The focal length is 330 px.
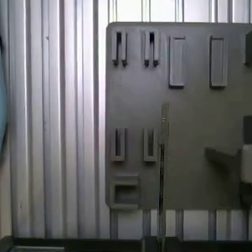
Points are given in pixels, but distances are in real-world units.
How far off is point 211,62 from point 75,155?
0.190 m

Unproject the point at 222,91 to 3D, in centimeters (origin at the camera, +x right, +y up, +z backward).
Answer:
(11.1, 3.9, -38.1)

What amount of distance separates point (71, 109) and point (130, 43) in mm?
103

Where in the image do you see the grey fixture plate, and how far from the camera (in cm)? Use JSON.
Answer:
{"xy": [195, 167], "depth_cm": 38.2}

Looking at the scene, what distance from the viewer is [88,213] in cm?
38.9

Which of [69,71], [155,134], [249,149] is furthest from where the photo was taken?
[69,71]

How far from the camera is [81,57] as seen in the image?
397mm

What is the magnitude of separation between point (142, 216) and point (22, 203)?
5.67 inches

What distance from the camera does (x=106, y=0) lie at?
39.6 centimetres

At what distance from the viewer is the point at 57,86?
39.4 centimetres

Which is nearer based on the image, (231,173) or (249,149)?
(249,149)

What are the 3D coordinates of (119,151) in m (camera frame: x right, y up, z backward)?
(-0.007, -0.028, -0.370)

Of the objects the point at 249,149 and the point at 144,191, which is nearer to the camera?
the point at 249,149

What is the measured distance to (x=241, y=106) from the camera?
0.380 metres

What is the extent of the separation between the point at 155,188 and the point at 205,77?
0.463ft

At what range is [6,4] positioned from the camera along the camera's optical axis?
39.9 centimetres

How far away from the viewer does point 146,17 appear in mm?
396

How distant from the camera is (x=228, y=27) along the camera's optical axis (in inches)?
15.10
